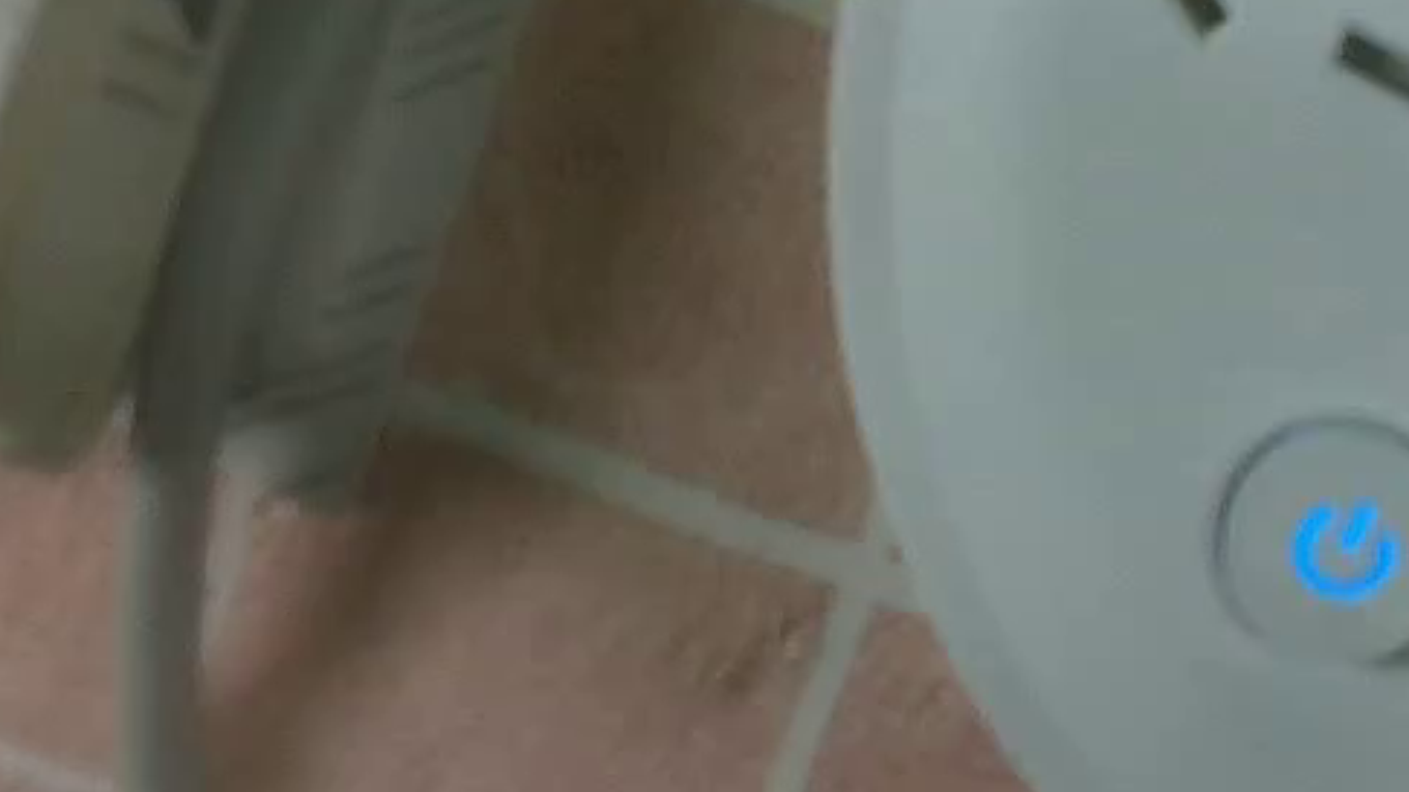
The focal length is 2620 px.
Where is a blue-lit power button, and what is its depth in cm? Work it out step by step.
Location: (1343, 512)
Edges: (1342, 422), (1342, 660)
Span in pixels = 660 - 422 = 238 px
Real span ≈ 1.5 cm
Depth = focal length * real span / span in pixels = 2620 * 1.5 / 238 = 16.5 cm
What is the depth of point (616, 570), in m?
0.196
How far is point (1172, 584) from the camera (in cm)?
16.3
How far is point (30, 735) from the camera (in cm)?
20.2
